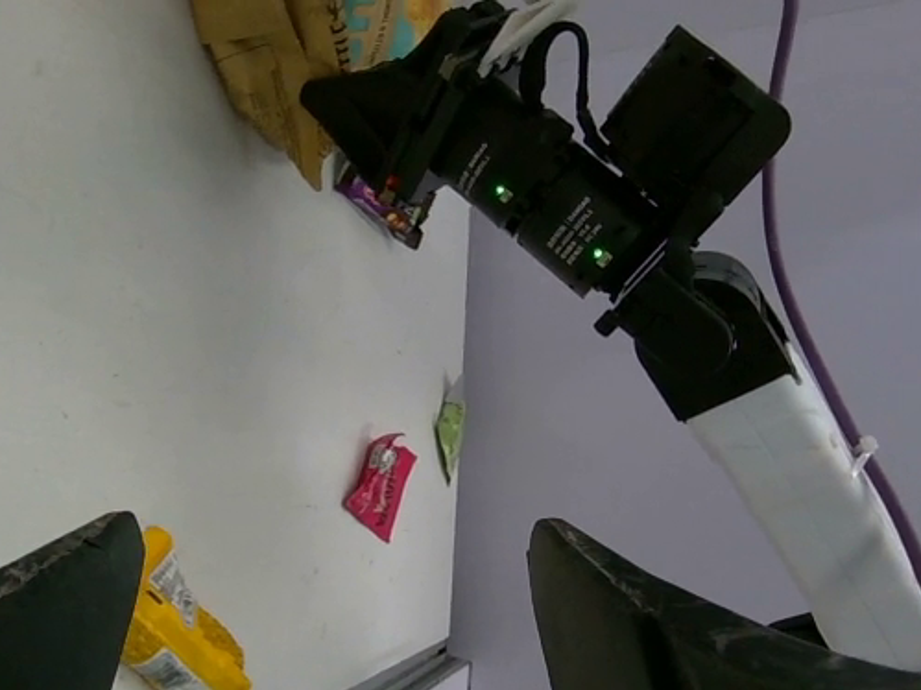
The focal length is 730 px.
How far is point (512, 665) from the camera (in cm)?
88.1
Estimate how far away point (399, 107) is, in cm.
37.9
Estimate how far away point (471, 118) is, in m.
0.36
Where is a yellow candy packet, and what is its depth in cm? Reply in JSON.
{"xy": [179, 650], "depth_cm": 36.8}
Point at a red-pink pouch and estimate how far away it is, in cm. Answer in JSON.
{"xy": [373, 502], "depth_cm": 62.2}
